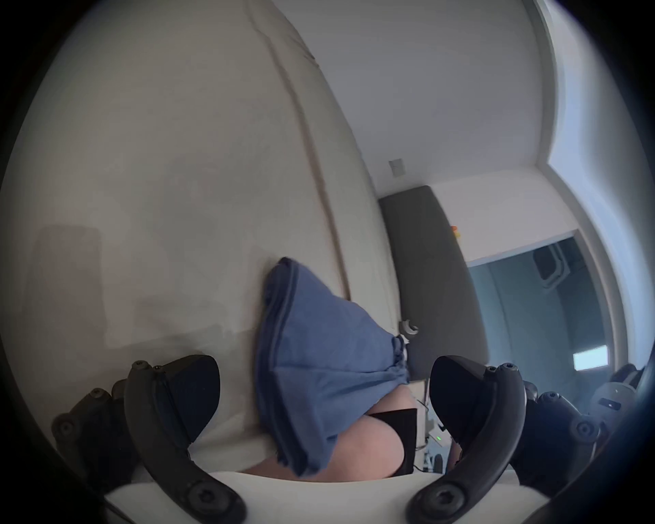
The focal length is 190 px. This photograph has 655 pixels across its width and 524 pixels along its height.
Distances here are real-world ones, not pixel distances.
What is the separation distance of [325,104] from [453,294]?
44.85 inches

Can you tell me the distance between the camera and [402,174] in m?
1.457

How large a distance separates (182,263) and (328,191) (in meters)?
0.269

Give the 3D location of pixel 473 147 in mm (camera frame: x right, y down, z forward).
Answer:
(1190, -949, 1106)

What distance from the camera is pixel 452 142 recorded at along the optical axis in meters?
1.124

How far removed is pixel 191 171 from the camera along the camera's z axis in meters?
0.084

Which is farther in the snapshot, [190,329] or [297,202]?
[297,202]

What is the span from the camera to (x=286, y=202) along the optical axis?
182 mm

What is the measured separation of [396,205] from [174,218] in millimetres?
1643

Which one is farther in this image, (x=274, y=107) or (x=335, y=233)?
(x=335, y=233)

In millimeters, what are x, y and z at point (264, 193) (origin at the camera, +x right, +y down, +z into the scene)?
(-53, -58, 151)

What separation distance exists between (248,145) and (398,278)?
1.210 meters

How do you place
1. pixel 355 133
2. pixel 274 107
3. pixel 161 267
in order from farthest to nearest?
pixel 355 133
pixel 274 107
pixel 161 267

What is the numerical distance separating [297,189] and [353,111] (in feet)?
4.162

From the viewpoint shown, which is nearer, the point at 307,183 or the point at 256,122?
the point at 256,122

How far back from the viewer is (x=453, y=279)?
1029mm

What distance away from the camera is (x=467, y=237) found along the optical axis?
116.7cm

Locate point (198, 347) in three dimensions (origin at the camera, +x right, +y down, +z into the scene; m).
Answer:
(-0.064, 0.042, 0.077)

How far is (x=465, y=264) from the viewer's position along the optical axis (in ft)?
3.416

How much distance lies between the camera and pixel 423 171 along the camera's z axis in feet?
4.605

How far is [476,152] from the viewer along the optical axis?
3.732 ft

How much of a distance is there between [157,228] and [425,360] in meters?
1.166

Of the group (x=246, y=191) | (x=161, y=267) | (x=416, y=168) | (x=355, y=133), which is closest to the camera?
(x=161, y=267)
